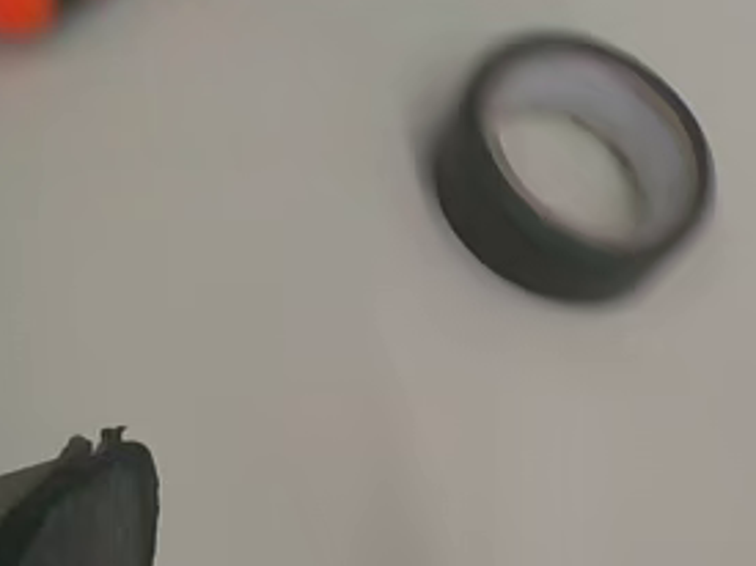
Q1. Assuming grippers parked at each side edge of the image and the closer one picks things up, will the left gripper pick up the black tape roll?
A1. No.

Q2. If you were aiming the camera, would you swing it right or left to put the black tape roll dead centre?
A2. Right.

